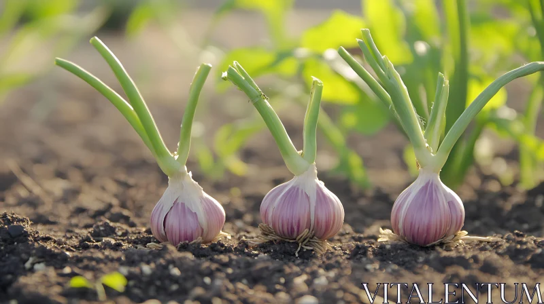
Need to know how long the small green sprout at column 99, row 284 is before moving on.
Answer: 33 millimeters
Estimate the camera's range to the small green sprout at column 99, row 284.
Answer: 509 millimeters
